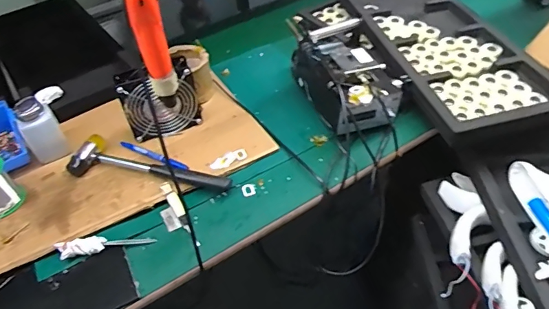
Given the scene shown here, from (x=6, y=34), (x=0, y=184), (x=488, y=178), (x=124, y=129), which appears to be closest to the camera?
(x=0, y=184)

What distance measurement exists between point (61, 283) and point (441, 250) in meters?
0.61

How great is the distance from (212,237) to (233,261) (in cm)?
61.1

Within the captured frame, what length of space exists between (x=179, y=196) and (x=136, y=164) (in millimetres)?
93

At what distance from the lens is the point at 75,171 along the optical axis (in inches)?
25.74

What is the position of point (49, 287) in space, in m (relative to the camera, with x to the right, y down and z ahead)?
(-0.288, 0.170, 0.544)

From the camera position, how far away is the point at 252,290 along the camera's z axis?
1.18 meters

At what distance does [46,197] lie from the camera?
0.63 m

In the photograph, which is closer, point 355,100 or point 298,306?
point 355,100

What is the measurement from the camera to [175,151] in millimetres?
686

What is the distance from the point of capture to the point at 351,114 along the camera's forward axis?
2.165 feet

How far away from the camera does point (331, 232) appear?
1.15 meters

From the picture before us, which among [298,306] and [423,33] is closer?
[423,33]

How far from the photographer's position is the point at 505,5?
95.9cm

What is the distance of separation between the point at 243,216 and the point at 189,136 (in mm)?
181

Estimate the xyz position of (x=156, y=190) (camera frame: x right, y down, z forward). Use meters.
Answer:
(-0.176, 0.053, 0.635)

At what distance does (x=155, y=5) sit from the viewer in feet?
1.64

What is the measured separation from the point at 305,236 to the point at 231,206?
0.60 metres

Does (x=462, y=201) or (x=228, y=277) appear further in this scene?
(x=228, y=277)

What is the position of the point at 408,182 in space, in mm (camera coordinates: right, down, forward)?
(336, 69, 1079)

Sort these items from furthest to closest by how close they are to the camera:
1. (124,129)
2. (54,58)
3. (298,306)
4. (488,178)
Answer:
(298,306)
(54,58)
(124,129)
(488,178)

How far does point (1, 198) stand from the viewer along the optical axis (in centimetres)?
60.5

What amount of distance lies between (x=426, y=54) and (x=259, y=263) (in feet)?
2.32
